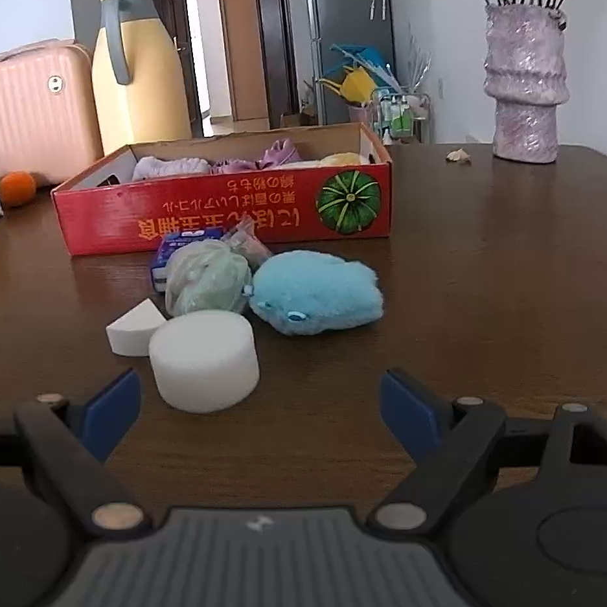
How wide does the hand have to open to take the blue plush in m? 0.082
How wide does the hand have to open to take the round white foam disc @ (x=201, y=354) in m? 0.056
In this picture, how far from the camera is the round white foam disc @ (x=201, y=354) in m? 0.250
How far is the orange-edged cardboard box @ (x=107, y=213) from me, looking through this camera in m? 0.449
